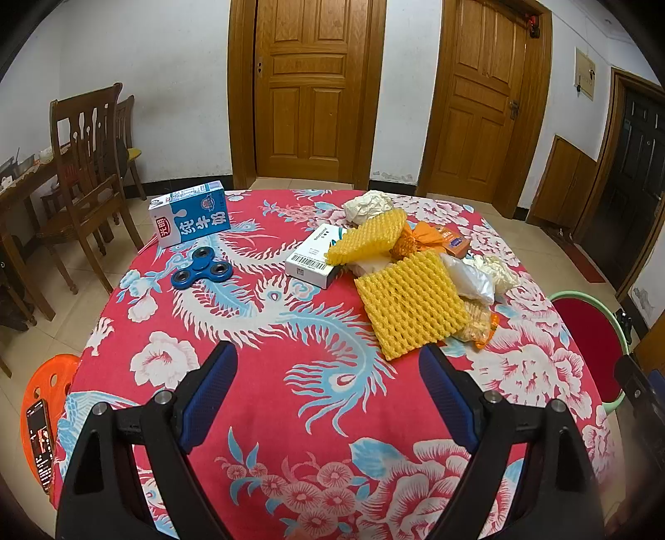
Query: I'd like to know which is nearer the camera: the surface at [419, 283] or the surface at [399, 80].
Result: the surface at [419, 283]
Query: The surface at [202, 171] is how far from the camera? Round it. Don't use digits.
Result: five feet
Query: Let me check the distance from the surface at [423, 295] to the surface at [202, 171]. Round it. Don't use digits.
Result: six feet
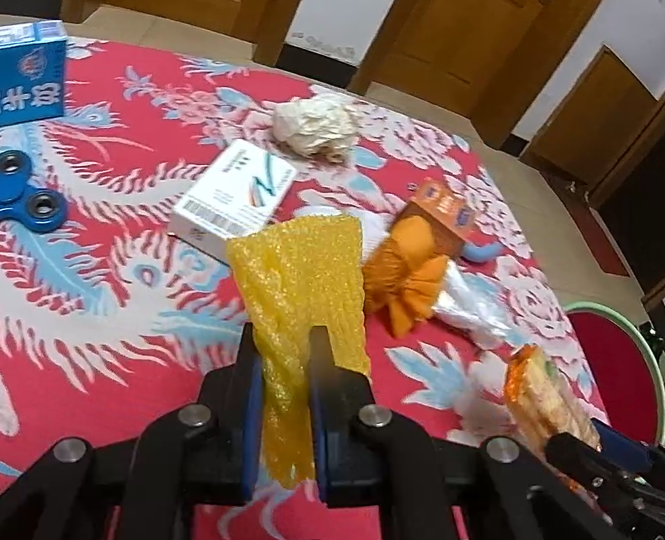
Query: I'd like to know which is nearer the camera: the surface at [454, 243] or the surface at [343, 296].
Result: the surface at [343, 296]
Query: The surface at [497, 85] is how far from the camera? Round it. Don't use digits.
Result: seven feet
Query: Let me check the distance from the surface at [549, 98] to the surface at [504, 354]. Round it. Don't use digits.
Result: seven feet
